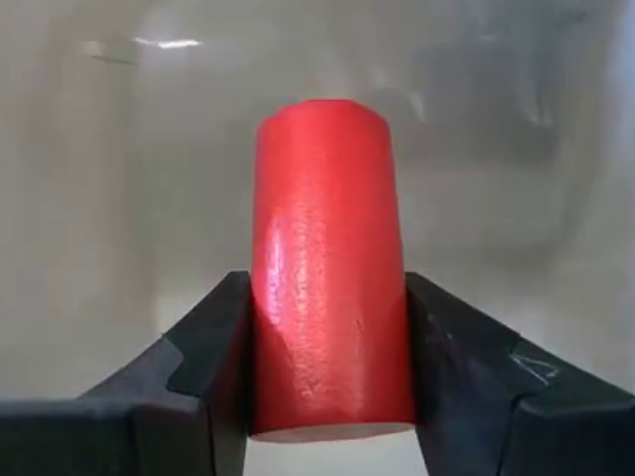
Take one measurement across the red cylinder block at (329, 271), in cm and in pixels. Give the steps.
Physical size: about 2.5 cm
Edge pixels: (252, 271), (403, 271)
Apparent size = 403 - 252 = 151 px
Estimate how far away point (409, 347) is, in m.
0.090
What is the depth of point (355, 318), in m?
0.078
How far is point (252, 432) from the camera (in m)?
0.080
